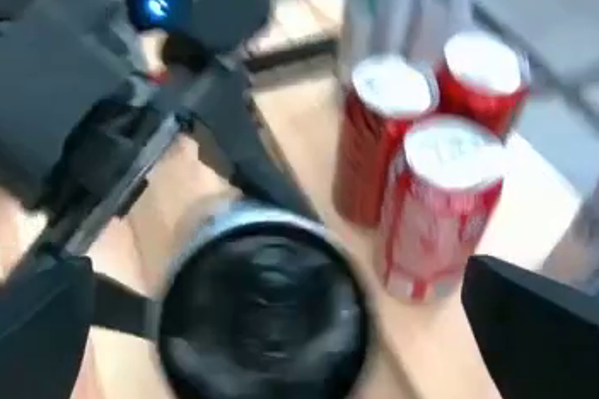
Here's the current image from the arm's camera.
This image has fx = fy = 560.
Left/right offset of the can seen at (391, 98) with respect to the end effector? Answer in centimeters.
Right 8.7 cm
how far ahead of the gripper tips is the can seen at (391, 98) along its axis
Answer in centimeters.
About 26.0 cm
